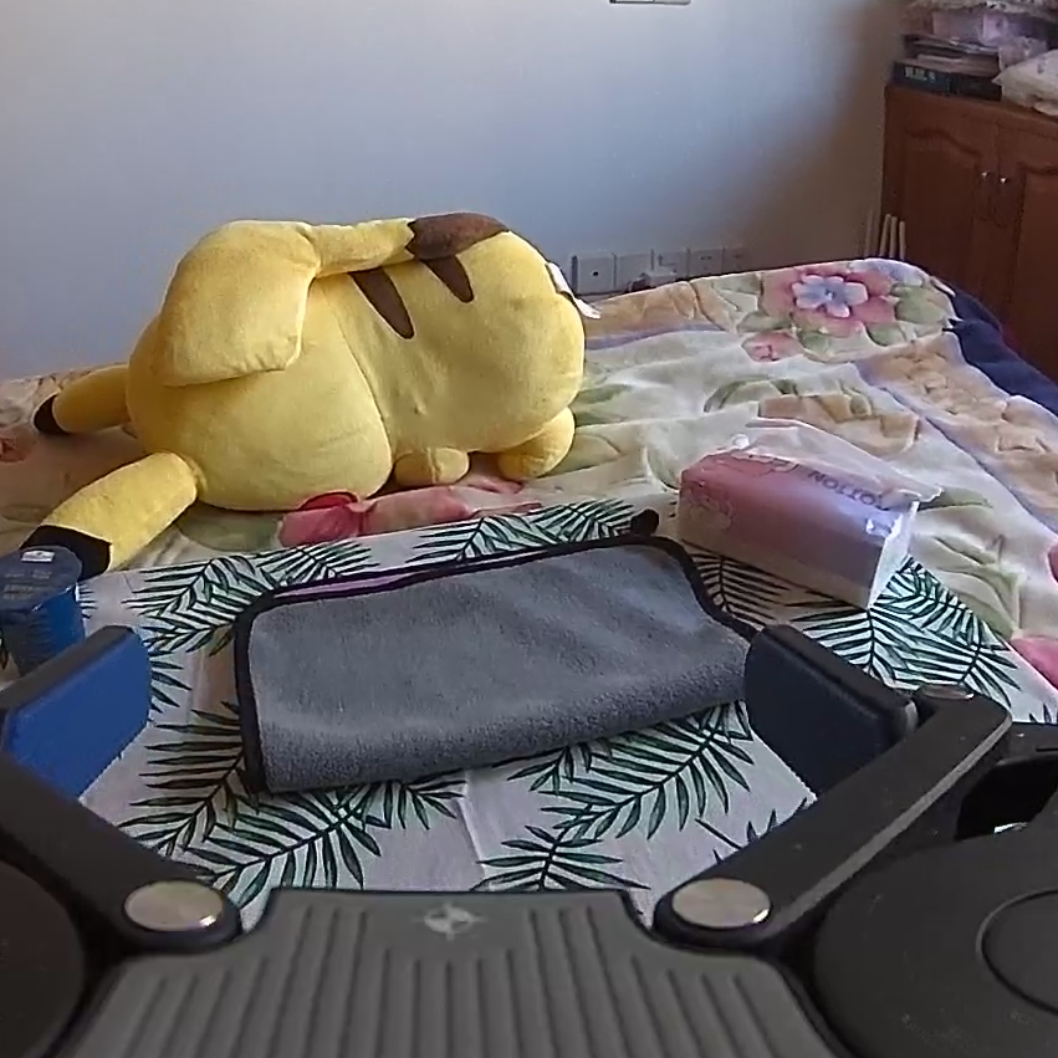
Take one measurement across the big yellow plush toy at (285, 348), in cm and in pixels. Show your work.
Real size ≈ 22.3 cm
Endpoints: (257, 221), (317, 493)
Size in the image = √((317 − 257)² + (493 − 221)²) = 279 px
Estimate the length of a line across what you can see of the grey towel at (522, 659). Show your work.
Real size ≈ 28.8 cm
Endpoints: (240, 702), (741, 626)
Size in the image = √((741 − 240)² + (702 − 626)²) = 507 px
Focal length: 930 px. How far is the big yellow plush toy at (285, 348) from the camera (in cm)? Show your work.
Distance = focal length × real size / size in the image = 930 × 22.3 / 279 = 74.3 cm
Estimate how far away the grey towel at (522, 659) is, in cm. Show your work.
Distance = focal length × real size / size in the image = 930 × 28.8 / 507 = 52.8 cm
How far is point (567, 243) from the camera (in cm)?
183.5
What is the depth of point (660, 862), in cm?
39.3
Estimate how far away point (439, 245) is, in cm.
75.7
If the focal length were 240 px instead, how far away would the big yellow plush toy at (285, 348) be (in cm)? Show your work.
Distance = focal length × real size / size in the image = 240 × 22.3 / 279 = 19.2 cm
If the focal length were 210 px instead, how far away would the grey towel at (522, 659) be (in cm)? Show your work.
Distance = focal length × real size / size in the image = 210 × 28.8 / 507 = 11.9 cm
